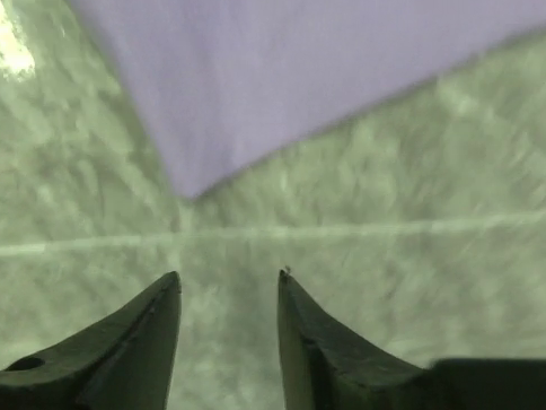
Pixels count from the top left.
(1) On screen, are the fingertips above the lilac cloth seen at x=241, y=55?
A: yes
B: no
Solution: B
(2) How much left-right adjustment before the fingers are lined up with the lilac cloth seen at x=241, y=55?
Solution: Right by 4 millimeters
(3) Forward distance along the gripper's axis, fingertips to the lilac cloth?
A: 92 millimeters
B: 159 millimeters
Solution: A
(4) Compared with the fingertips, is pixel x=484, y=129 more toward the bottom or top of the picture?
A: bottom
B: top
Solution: B
